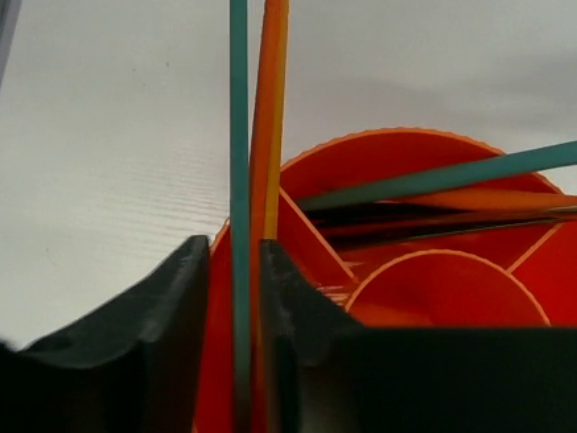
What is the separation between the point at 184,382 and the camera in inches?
3.61

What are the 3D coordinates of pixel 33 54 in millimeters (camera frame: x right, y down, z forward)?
(-139, -88, 268)

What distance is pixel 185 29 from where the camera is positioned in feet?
0.907

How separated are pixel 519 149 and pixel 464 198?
4.78 inches

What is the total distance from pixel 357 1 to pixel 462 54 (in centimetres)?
6.5

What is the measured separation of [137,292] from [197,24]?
8.52 inches

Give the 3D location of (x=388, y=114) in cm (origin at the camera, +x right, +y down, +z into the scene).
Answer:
(5.3, -5.5, 27.8)

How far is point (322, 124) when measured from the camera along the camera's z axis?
27.4 cm

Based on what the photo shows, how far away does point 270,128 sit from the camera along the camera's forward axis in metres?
0.143

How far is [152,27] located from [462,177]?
190 mm

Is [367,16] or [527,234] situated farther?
[367,16]

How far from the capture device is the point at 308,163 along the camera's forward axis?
0.581 ft

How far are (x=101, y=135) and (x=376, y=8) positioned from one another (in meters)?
0.167

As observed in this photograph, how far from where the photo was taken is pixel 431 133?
17.5cm

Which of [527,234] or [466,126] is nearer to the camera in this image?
[527,234]

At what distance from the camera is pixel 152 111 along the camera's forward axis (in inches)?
10.56

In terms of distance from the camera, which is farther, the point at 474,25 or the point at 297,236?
the point at 474,25

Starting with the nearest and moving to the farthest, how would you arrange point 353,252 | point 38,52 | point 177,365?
point 177,365 → point 353,252 → point 38,52

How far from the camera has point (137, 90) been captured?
26.9cm

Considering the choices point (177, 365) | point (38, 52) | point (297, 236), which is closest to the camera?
point (177, 365)

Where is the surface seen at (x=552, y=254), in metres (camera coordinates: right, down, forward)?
(0.090, 0.013, 0.183)

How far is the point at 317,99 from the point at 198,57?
0.069 meters

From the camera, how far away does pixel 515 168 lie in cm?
17.0
